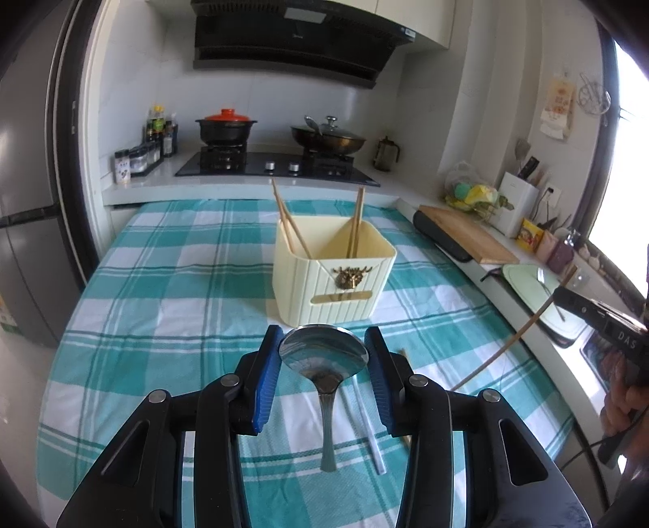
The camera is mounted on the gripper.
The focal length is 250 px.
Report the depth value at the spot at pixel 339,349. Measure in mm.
About 106 millimetres.

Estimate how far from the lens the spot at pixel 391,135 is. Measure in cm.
Roughly 121.0 centimetres.

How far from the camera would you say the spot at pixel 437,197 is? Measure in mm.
It's roughly 991 millimetres from the lens.

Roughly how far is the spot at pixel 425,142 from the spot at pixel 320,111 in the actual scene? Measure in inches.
Looks like 21.5 inches.

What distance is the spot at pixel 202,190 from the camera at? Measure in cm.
Estimated at 65.1 centimetres.

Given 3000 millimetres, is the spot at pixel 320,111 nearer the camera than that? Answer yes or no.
yes

